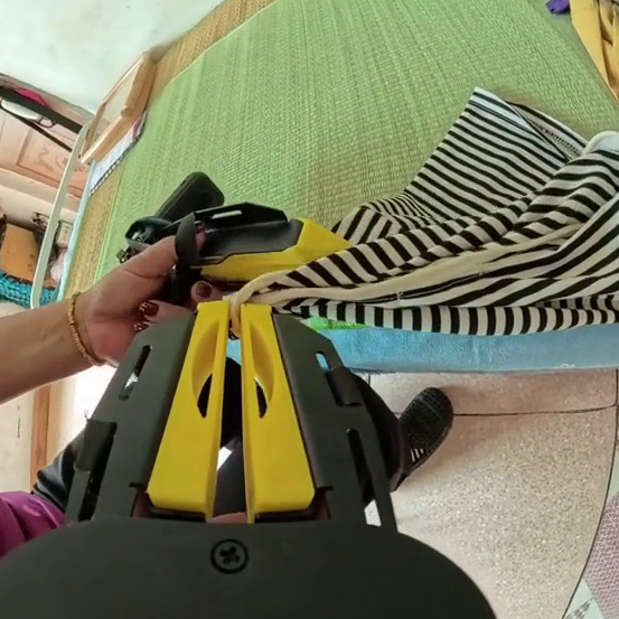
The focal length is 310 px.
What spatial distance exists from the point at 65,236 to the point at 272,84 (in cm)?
221.1

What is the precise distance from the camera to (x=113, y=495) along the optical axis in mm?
49

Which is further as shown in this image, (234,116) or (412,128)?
(234,116)

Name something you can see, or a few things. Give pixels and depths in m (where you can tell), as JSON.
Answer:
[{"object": "green mat", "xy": [316, 71], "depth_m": 0.381}, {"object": "patterned tile floor", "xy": [542, 496]}, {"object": "striped shirt", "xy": [542, 238]}]

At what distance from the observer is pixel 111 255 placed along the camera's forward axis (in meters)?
0.611

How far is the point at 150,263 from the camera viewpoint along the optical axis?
0.587 ft

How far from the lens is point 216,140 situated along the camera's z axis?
0.474 metres

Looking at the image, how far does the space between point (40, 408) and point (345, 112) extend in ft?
10.421

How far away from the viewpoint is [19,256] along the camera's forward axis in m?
1.622

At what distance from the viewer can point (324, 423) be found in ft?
0.252

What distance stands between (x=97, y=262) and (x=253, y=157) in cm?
51.7

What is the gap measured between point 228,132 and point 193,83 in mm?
300

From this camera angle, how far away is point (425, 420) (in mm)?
652

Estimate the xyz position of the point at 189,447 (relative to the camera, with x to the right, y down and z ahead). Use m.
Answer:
(-0.026, 0.032, 0.064)

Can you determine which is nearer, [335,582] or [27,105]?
[335,582]

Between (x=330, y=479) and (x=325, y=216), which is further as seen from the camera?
(x=325, y=216)

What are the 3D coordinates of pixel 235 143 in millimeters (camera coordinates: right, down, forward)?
(-104, -260, 443)

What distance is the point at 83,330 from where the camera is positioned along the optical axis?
0.619ft
